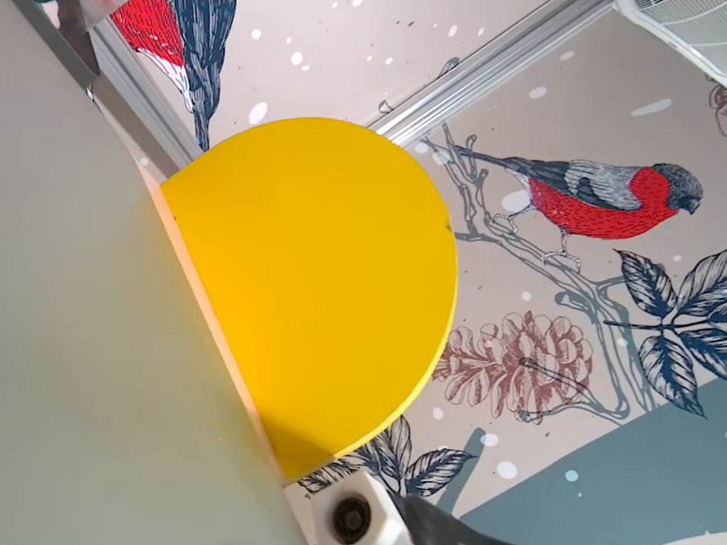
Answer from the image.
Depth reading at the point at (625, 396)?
59.4 centimeters

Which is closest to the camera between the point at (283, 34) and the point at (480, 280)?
the point at (283, 34)

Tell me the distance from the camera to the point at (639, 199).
67.0 centimeters

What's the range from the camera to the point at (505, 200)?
69.8 centimeters

